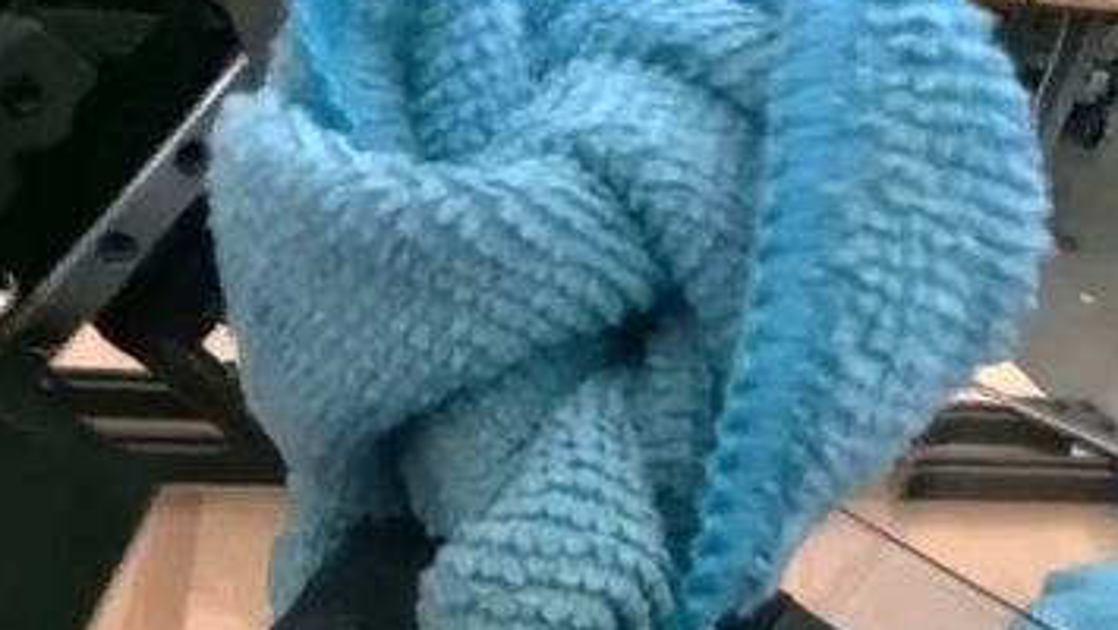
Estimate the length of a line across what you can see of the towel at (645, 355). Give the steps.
Real span ≈ 5.8 cm
Endpoints: (218, 249), (918, 424)
Span in pixels = sqrt((918 - 218)^2 + (424 - 249)^2) = 722 px
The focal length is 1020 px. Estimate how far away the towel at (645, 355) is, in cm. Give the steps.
Distance from the camera = focal length * real span / span in pixels = 1020 * 5.8 / 722 = 8.2 cm
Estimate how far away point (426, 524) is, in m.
0.086
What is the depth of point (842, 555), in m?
0.522
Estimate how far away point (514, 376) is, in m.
0.082
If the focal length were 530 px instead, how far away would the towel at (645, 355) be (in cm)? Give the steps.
Distance from the camera = focal length * real span / span in pixels = 530 * 5.8 / 722 = 4.3 cm
